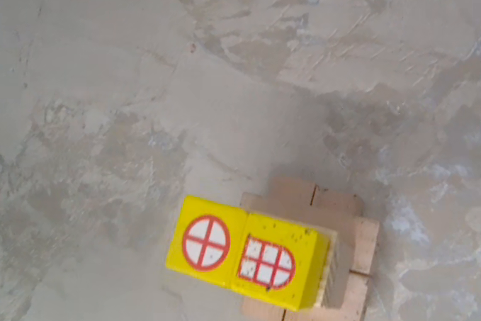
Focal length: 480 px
1. How broad is the yellow cube at (283, 254) in centimeters? Roughly is fine.
3cm
